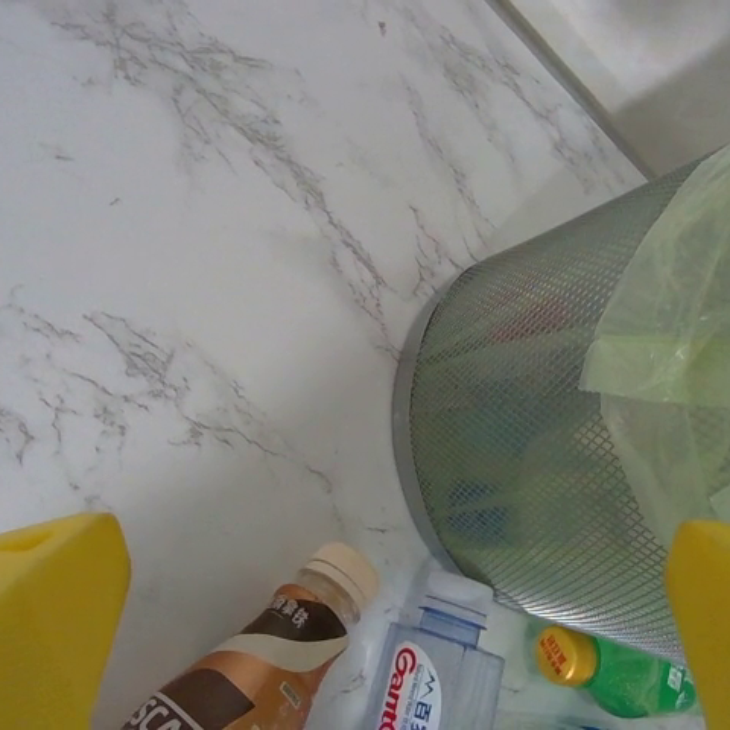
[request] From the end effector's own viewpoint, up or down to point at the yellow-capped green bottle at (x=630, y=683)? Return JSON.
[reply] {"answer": "down"}
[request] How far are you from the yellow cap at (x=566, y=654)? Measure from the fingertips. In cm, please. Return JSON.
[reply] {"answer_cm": 26.7}
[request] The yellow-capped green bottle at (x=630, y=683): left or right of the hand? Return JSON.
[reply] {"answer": "right"}
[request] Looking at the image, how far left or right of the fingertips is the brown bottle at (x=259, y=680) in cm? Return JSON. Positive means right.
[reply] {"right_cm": -4.9}
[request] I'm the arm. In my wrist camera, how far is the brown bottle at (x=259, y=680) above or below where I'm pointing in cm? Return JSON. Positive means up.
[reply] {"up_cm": -13.0}
